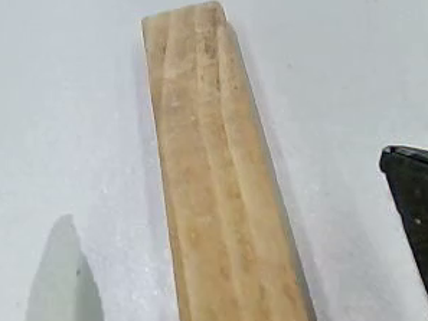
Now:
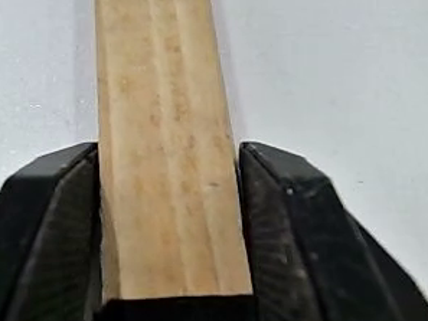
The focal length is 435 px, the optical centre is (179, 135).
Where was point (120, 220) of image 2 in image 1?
moved
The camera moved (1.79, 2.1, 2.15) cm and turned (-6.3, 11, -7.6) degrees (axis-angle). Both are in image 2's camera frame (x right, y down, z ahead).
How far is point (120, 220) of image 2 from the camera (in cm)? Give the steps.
Match in image 1: it moved, so can't triangulate
Estimated depth: about 8.4 cm
